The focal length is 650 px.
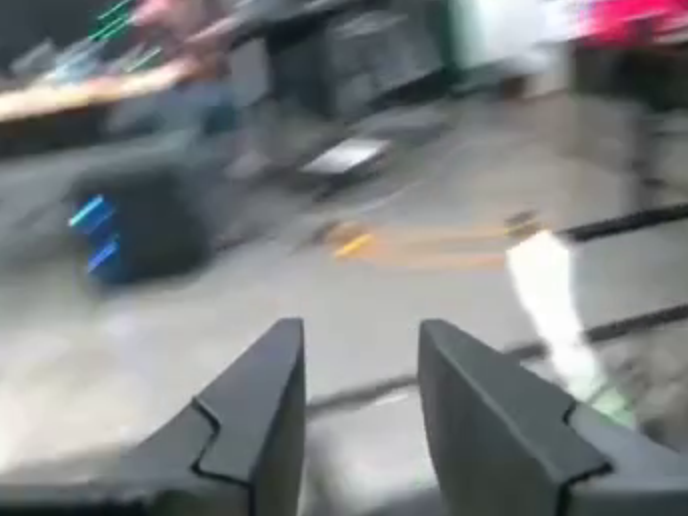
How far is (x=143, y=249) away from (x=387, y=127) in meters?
2.293

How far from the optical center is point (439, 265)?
2.524 m

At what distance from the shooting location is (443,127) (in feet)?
14.578

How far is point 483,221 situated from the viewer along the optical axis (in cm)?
286.2

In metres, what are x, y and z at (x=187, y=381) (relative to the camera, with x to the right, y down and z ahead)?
(-0.491, 0.381, 2.010)

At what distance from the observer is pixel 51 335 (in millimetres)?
2408

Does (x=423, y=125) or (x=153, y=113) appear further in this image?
(x=423, y=125)

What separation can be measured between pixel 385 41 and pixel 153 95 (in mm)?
1693

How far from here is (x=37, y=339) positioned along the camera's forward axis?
2387 millimetres

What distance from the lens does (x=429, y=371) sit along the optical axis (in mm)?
100

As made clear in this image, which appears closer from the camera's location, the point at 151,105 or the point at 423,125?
the point at 151,105

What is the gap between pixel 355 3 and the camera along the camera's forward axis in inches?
128.68

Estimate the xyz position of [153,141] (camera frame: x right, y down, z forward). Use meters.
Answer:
(-0.840, -0.514, 2.791)

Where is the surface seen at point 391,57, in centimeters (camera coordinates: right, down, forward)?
(28.2, -123.2, 395.8)

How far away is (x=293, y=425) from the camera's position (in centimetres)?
7.8

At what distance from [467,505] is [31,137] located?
3004mm

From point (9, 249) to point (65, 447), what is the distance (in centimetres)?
193.2

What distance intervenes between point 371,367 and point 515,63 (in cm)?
365.5

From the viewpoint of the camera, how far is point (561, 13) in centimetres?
226.0

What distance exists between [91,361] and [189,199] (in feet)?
2.594

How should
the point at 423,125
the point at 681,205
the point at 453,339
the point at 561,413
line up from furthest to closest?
the point at 423,125 → the point at 681,205 → the point at 453,339 → the point at 561,413

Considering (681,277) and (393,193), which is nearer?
(681,277)

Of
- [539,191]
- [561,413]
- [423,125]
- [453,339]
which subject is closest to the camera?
[561,413]
